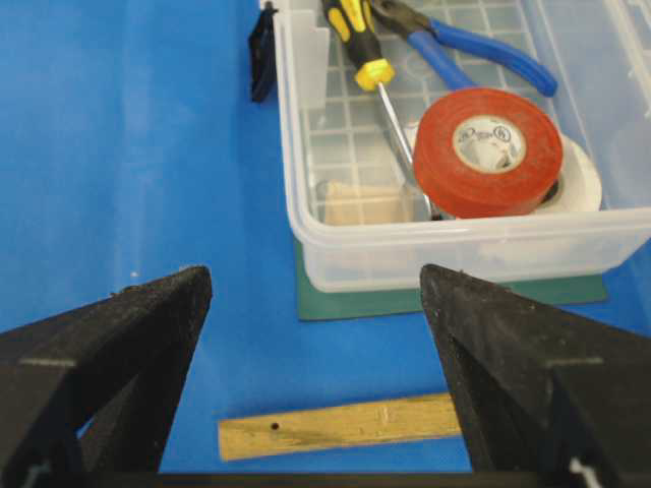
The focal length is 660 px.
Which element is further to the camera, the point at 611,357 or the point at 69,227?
the point at 69,227

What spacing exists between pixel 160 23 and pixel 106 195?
13.3cm

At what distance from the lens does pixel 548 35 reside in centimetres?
41.7

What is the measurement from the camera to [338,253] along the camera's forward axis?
11.87 inches

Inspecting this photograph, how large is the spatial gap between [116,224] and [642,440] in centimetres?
33.0

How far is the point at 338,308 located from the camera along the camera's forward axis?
13.70 inches

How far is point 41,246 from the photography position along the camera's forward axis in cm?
36.1

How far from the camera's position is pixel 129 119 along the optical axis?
400mm

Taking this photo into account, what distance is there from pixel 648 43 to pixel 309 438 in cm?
25.9

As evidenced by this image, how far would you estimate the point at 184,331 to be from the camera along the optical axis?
136mm

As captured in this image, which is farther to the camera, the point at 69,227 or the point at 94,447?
the point at 69,227

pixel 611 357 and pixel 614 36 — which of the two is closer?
pixel 611 357

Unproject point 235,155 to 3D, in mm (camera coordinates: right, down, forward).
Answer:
(-51, -58, 389)

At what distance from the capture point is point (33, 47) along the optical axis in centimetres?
42.5

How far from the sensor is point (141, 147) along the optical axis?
0.391 metres

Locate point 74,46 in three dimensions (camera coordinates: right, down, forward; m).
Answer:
(-0.159, -0.134, 0.426)

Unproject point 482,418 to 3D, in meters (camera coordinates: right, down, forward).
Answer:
(0.029, 0.030, 0.121)

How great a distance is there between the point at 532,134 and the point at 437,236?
0.101 m

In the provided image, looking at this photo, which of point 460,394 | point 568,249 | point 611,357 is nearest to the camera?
point 611,357

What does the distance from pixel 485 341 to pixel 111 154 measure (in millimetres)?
323

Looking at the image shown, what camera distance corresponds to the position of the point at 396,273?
13.08 inches

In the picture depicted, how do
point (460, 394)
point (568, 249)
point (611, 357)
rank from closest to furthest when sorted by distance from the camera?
1. point (611, 357)
2. point (460, 394)
3. point (568, 249)

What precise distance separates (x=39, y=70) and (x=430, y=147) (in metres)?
0.254
